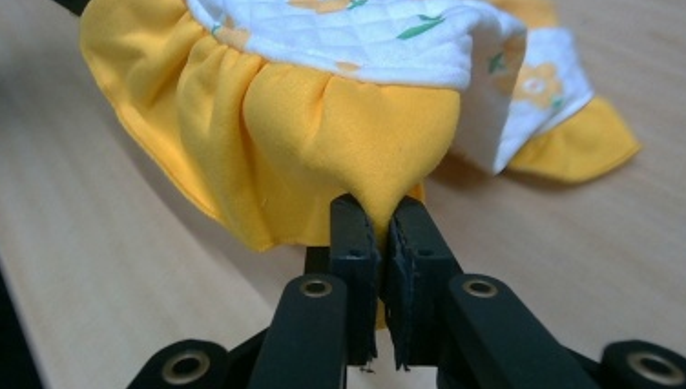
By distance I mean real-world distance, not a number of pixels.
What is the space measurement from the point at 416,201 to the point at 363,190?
0.048 ft

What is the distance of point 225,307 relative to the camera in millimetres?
171

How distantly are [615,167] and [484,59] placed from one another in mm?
97

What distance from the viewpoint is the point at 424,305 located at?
7.5 centimetres

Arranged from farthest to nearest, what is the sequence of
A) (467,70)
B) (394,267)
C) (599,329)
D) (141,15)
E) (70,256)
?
(70,256) → (141,15) → (599,329) → (467,70) → (394,267)

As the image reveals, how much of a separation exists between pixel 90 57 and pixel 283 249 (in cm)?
13.3

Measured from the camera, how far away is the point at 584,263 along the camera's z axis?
0.16 m

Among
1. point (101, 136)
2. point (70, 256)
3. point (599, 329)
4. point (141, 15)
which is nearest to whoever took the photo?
point (599, 329)

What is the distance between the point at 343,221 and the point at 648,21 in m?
0.27

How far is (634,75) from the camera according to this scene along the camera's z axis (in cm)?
21.9

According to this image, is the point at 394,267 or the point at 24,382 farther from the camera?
the point at 24,382

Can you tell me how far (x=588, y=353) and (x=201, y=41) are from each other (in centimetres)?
18.2

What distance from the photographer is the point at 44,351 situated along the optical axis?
6.62 inches

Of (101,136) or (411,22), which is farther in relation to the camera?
(101,136)

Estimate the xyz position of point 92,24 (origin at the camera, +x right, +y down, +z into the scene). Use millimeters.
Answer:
(-115, -78, 180)

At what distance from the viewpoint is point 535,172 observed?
7.32 inches

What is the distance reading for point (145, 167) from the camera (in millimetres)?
226

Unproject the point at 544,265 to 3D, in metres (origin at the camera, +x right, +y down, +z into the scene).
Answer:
(0.084, 0.030, 0.165)

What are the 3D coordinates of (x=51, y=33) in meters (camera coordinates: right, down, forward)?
(-0.245, -0.135, 0.330)

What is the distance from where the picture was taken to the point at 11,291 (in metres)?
0.19

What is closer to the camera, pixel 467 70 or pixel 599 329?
pixel 467 70

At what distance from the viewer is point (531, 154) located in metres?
0.19

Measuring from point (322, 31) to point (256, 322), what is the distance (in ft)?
0.38
